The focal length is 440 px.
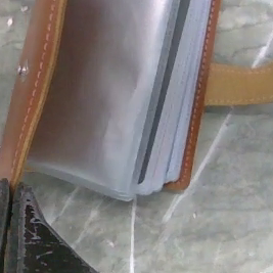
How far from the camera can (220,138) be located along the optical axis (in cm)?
23.9

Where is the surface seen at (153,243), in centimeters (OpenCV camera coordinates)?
(0.8, 5.5, 23.6)

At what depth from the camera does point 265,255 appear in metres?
0.255

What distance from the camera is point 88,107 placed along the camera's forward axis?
181 mm

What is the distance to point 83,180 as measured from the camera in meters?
0.185

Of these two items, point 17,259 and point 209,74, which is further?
point 209,74

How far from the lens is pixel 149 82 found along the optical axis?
0.175 m

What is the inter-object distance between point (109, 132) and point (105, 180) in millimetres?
20

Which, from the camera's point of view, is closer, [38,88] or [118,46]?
[38,88]

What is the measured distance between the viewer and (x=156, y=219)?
9.23 inches

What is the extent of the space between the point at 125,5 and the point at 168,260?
0.438 ft

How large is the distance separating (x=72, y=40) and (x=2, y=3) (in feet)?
0.149

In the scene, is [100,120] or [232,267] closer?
[100,120]

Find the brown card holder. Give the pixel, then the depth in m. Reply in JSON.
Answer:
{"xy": [43, 65], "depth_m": 0.153}

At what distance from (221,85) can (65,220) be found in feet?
0.328

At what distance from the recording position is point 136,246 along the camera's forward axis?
233mm

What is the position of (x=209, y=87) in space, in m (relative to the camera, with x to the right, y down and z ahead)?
(0.033, -0.023, 0.224)

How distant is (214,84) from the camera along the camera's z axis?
22.5 cm
